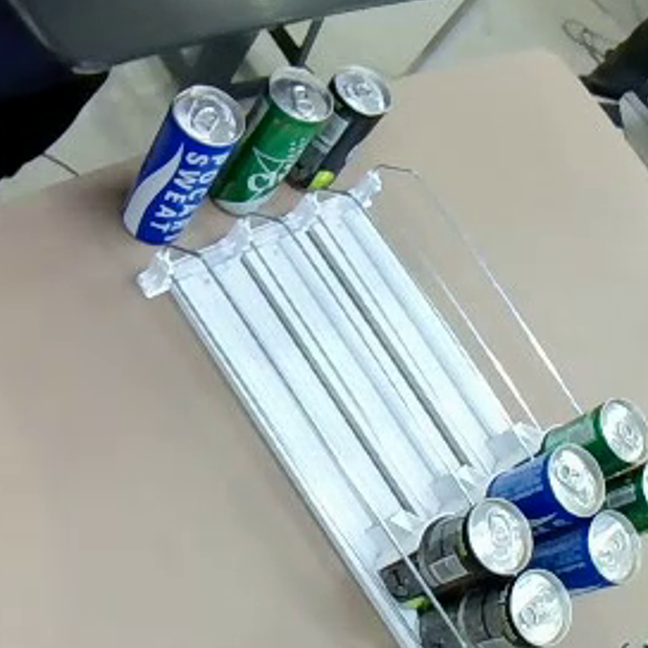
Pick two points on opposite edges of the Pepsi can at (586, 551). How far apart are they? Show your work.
True span: about 4.5 cm
Edges: (576, 527), (601, 587)
Span in pixels = sqrt((601 - 576)^2 + (587 - 527)^2) = 65 px
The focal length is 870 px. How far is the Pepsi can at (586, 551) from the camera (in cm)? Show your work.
Depth = focal length * true span / span in pixels = 870 * 4.5 / 65 = 60.2 cm
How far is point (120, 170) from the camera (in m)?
0.662
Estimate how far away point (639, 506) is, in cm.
60.1
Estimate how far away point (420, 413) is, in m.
0.702
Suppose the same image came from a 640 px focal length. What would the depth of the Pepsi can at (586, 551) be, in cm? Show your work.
Depth = focal length * true span / span in pixels = 640 * 4.5 / 65 = 44.3 cm
